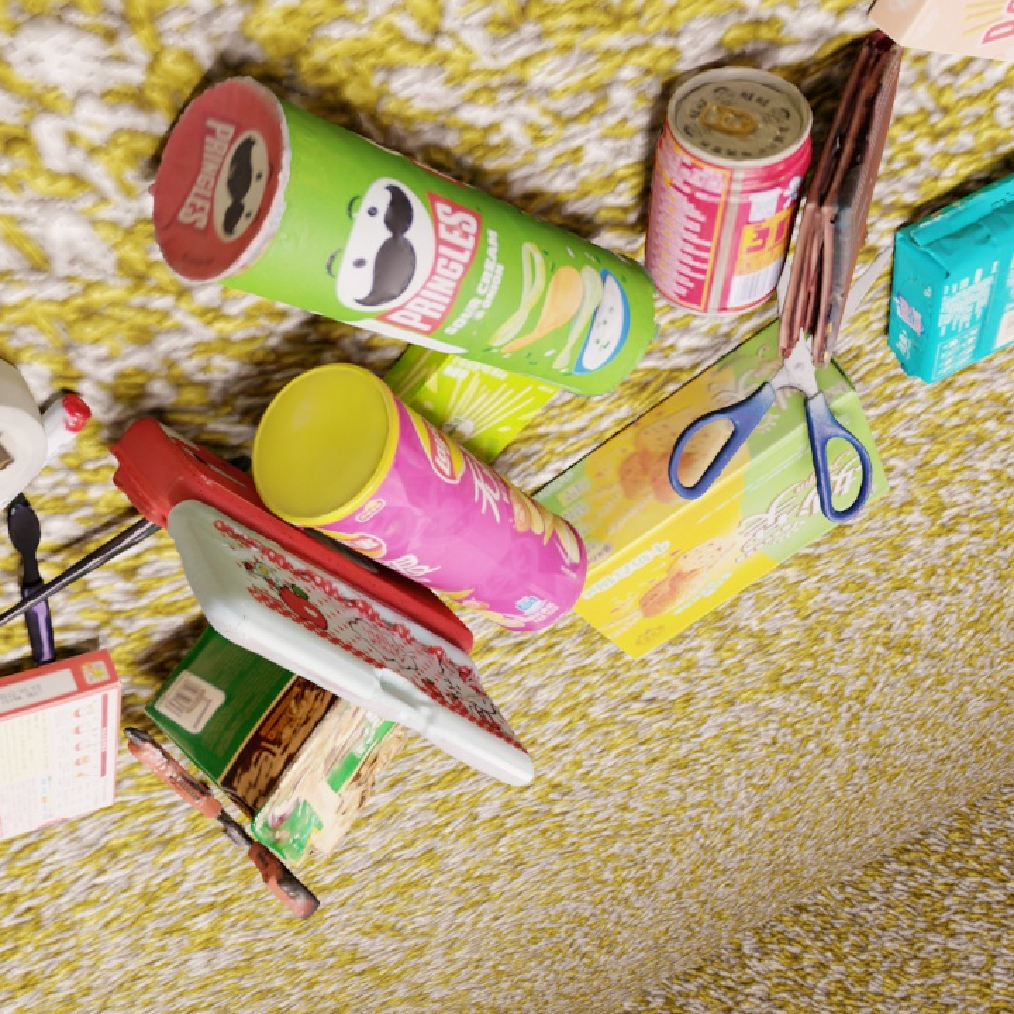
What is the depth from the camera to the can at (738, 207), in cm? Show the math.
Opposite edges: (757, 69), (692, 311)
True size across the view ≈ 11.2 cm
Size in the image = √((757 − 692)² + (311 − 69)²) = 251 px
Focal length ≈ 1290 px
Depth = focal length × true size / size in the image = 1290 × 11.2 / 251 = 57.6 cm
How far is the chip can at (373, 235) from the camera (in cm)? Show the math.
Opposite edges: (163, 151), (630, 371)
True size across the view ≈ 21.0 cm
Size in the image = √((630 − 163)² + (371 − 151)²) = 516 px
Depth = focal length × true size / size in the image = 1290 × 21.0 / 516 = 52.5 cm
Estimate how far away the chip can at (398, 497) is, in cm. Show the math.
Opposite edges: (265, 414), (586, 575)
True size across the view ≈ 17.3 cm
Size in the image = √((586 − 265)² + (575 − 414)²) = 359 px
Depth = focal length × true size / size in the image = 1290 × 17.3 / 359 = 62.2 cm
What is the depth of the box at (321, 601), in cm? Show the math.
Opposite edges: (118, 488), (522, 745)
True size across the view ≈ 21.3 cm
Size in the image = √((522 − 118)² + (745 − 488)²) = 479 px
Depth = focal length × true size / size in the image = 1290 × 21.3 / 479 = 57.4 cm
